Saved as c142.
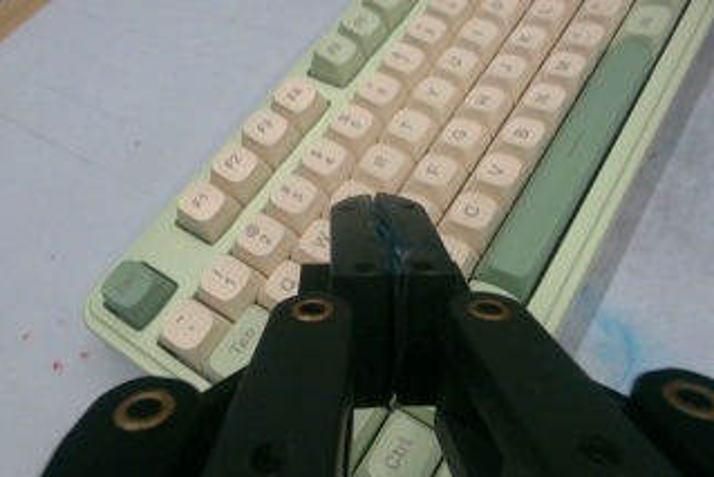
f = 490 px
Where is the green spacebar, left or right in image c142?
right

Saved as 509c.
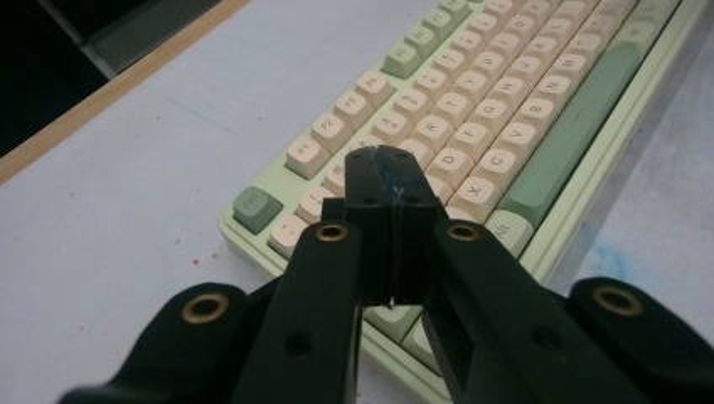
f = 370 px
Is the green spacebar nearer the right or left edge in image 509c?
right

